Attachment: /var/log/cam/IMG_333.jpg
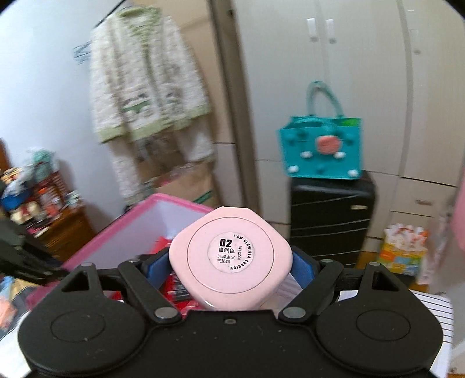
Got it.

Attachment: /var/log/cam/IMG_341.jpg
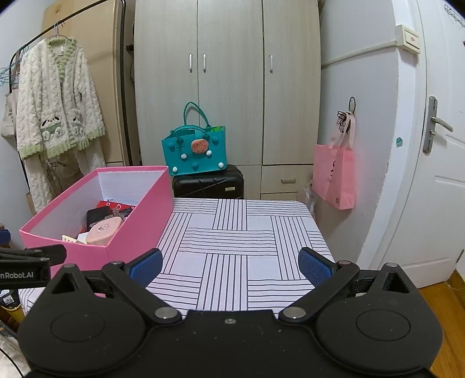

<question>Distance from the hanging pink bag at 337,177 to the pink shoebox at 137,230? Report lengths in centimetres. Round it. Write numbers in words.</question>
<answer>Eighty-six centimetres.</answer>
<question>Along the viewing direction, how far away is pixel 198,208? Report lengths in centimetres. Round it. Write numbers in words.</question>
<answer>Fifty-three centimetres.</answer>
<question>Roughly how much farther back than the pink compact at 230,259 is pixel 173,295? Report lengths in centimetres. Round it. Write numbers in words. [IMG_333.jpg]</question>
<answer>Seventeen centimetres.</answer>
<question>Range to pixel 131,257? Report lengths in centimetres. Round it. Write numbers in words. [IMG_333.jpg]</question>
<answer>Thirty-four centimetres.</answer>
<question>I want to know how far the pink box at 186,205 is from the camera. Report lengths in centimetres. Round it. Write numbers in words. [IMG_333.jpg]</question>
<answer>Thirty-three centimetres.</answer>
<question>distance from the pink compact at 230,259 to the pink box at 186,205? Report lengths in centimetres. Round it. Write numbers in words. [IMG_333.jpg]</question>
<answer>Twenty-two centimetres.</answer>
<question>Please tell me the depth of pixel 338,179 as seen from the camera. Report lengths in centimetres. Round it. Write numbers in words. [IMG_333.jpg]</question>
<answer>Seventy-five centimetres.</answer>
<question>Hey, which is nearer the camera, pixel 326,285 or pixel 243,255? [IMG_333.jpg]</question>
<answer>Pixel 326,285.</answer>
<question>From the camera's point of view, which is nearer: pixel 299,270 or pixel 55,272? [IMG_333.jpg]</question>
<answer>Pixel 299,270.</answer>
